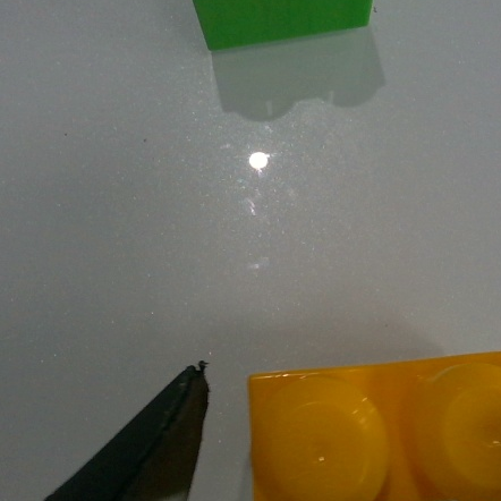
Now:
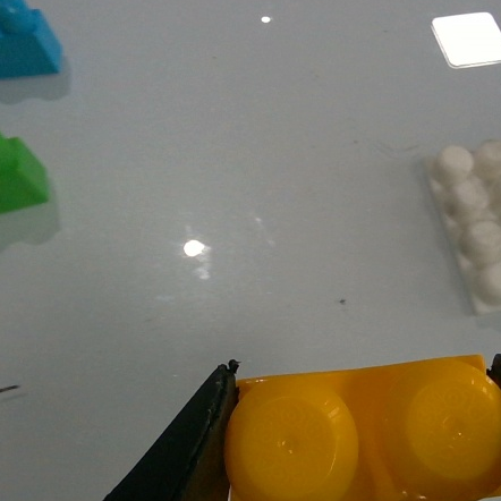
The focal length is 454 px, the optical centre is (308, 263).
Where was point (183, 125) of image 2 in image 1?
out of view
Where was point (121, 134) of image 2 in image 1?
out of view
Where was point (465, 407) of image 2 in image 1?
moved
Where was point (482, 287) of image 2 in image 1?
out of view
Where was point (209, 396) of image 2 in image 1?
on the gripper
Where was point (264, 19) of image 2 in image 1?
out of view
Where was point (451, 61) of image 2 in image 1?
out of view
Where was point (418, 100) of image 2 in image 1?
out of view
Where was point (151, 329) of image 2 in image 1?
out of view
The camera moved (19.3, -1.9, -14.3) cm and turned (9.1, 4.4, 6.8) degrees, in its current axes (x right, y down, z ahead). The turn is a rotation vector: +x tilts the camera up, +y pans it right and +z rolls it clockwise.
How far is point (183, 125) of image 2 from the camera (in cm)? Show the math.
Same point in image 1: out of view, so can't triangulate
Depth by eye ≈ 37.1 cm
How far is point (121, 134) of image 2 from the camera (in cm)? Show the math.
Same point in image 1: out of view, so can't triangulate
Depth by eye ≈ 36.4 cm
